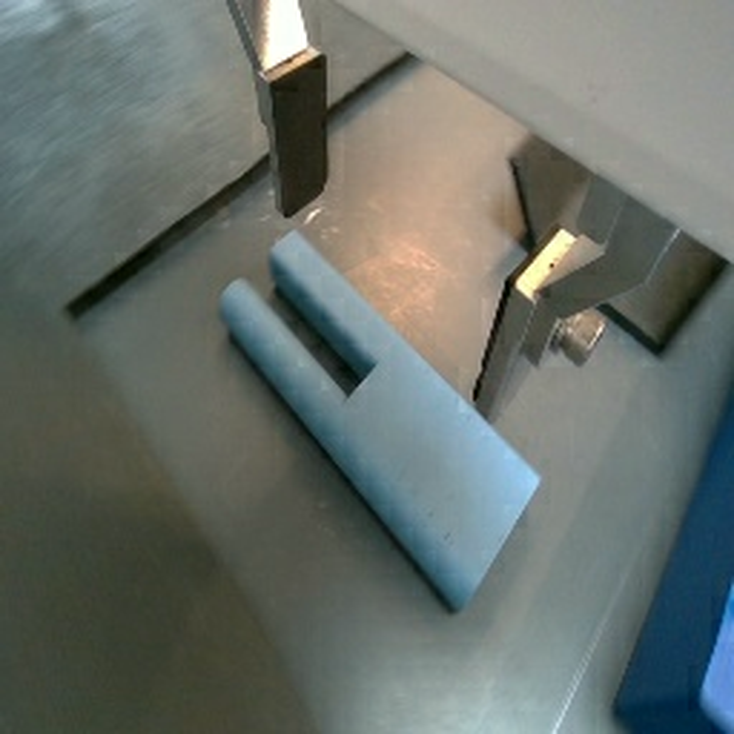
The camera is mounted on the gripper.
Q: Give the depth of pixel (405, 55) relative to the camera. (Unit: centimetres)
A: 33.5
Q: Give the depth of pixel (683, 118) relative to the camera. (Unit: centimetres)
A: 5.3
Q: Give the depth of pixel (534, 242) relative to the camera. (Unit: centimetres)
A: 25.1
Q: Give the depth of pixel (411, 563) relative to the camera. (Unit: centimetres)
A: 18.4
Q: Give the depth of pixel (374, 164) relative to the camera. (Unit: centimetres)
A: 28.8
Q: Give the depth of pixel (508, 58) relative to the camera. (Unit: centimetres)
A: 6.4
